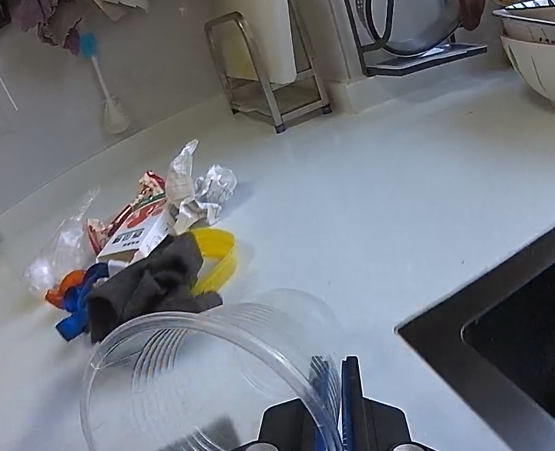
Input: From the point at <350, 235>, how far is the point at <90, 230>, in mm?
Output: About 249 mm apart.
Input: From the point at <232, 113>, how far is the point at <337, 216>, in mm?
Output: About 463 mm apart.
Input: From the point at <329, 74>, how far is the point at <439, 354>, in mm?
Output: About 429 mm apart.
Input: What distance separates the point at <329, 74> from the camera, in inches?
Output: Roughly 20.6 in.
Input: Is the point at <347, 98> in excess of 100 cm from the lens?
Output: no
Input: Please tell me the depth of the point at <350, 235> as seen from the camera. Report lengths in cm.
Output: Somewhere near 29.0 cm.
